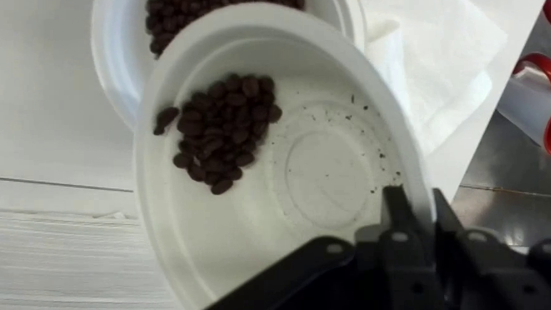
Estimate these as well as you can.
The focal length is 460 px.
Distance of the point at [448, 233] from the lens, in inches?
5.1
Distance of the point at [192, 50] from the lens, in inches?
7.5
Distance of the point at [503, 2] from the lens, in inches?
13.7
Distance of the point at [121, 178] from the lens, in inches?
14.0
